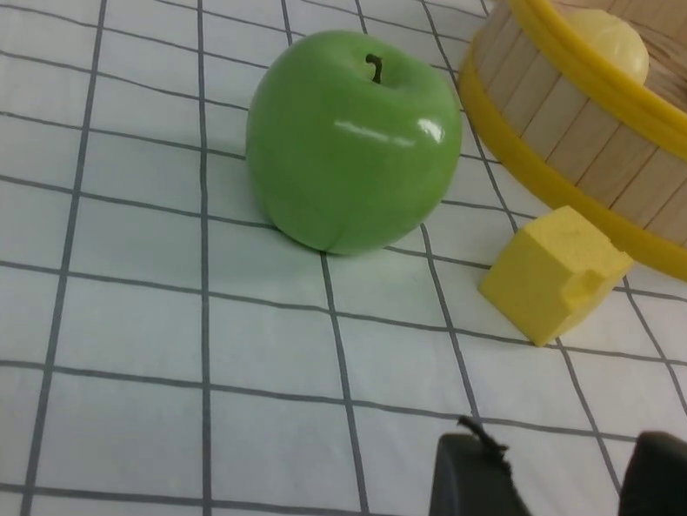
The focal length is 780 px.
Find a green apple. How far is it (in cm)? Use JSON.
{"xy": [352, 118], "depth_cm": 26.3}
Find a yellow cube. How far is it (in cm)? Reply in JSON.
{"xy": [557, 271], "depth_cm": 28.7}
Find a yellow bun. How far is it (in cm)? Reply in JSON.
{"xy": [600, 27], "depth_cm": 37.4}
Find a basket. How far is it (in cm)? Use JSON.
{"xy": [611, 147], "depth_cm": 34.4}
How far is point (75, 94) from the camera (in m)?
0.329
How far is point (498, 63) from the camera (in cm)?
39.2
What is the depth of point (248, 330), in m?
0.267
